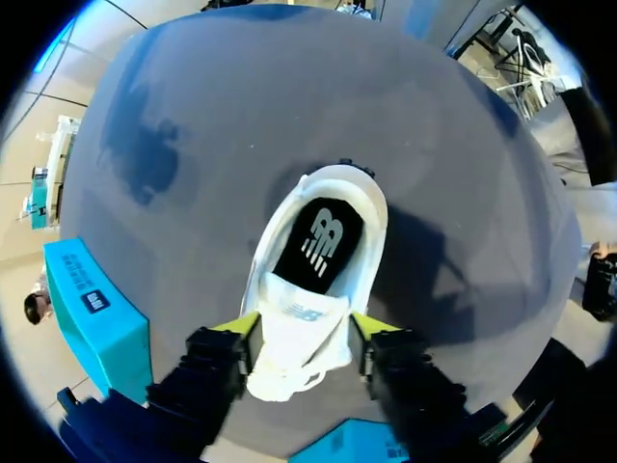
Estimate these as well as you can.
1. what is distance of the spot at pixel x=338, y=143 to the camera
21.0 cm
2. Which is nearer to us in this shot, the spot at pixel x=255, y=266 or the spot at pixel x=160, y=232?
the spot at pixel x=255, y=266
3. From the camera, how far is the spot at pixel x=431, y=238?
21.0 cm
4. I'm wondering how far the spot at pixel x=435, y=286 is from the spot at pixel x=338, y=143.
21.1 cm
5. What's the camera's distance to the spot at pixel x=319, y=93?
20.4 cm
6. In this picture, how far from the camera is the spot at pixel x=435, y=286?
21.6 cm
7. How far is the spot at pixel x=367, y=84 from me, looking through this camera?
19.6 cm
